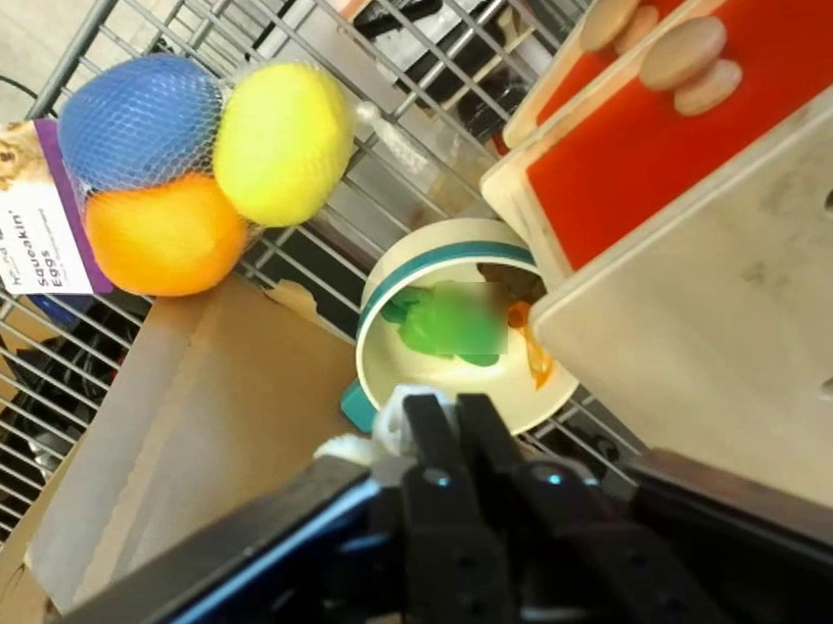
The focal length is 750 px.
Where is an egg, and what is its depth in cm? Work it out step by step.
Pixel: (190, 204)
Edge pixels: (95, 255), (247, 221)
Size in the image = sqrt((247 - 95)**2 + (255 - 221)**2) = 156 px
Physical size ~ 8.3 cm
Distance from the camera = focal length * physical size / size in the image = 750 * 8.3 / 156 = 39.9 cm
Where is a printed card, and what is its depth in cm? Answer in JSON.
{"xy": [22, 220], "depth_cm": 42.3}
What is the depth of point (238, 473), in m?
0.39
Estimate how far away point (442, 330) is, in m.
0.43
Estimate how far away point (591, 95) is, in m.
0.26
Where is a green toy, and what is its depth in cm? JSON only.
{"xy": [435, 323], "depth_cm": 42.4}
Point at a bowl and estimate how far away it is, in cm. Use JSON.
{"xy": [421, 246], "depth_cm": 39.1}
